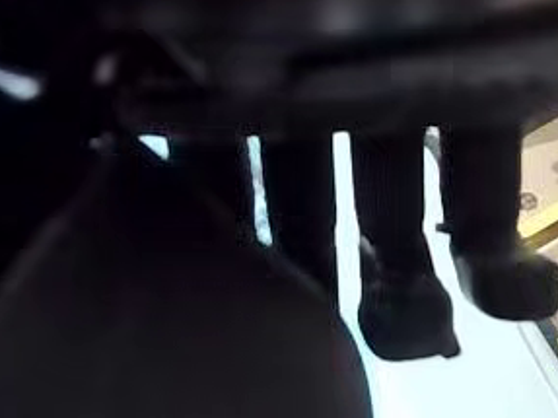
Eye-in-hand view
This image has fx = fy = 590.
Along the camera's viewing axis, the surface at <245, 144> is 9 centimeters out.
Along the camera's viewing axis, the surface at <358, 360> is 7 centimeters out.
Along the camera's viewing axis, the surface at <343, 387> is 6 centimeters out.
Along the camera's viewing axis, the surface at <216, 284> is 6 centimeters out.
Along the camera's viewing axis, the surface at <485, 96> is 7 centimeters out.
